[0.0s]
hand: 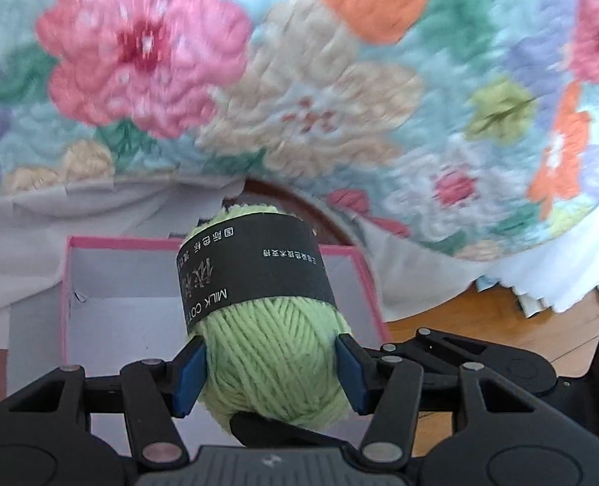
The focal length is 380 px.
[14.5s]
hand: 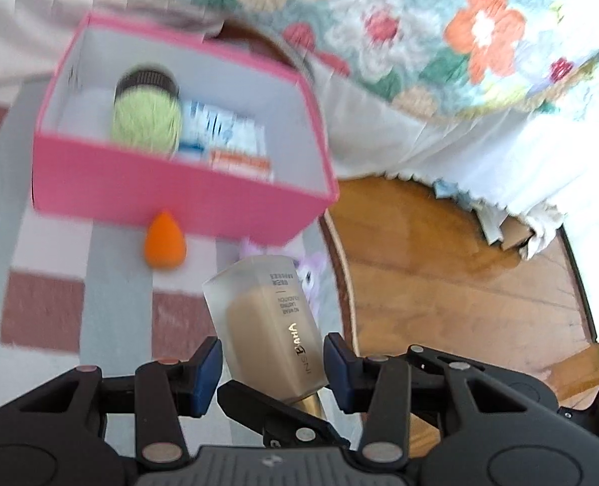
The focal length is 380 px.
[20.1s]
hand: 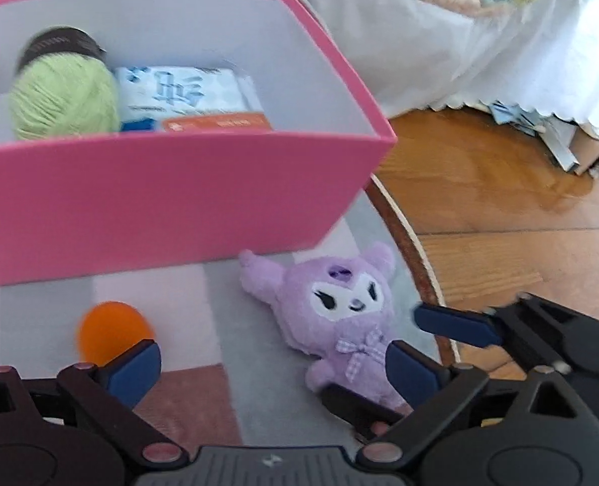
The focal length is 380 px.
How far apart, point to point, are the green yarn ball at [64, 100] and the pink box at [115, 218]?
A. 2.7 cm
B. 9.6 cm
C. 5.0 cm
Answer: B. 9.6 cm
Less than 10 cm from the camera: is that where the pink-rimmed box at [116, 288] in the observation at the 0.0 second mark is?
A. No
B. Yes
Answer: A. No
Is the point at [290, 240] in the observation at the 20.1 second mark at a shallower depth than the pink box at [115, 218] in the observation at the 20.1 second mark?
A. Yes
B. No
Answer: B. No
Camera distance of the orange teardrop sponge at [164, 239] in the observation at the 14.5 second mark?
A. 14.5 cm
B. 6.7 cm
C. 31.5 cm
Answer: C. 31.5 cm
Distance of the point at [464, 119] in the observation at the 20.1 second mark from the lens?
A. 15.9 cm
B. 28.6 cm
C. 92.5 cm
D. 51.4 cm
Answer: D. 51.4 cm
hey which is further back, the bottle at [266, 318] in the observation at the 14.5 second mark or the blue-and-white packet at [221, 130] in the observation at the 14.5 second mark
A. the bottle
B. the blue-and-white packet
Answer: B. the blue-and-white packet
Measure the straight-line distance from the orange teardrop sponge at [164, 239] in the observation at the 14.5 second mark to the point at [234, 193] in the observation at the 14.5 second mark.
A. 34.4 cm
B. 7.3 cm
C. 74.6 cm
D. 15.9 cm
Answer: B. 7.3 cm
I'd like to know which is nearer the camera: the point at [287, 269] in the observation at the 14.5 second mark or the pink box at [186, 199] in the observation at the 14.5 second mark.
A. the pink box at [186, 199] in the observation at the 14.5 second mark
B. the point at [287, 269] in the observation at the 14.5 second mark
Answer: B. the point at [287, 269] in the observation at the 14.5 second mark
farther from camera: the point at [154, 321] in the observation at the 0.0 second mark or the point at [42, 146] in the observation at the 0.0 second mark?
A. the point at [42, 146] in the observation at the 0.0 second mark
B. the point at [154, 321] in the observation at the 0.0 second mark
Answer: B. the point at [154, 321] in the observation at the 0.0 second mark
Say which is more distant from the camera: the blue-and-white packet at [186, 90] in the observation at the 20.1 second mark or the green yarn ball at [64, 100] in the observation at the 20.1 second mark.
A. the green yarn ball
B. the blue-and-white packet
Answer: B. the blue-and-white packet
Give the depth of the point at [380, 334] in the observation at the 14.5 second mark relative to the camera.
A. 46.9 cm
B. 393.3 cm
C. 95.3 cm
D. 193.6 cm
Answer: A. 46.9 cm
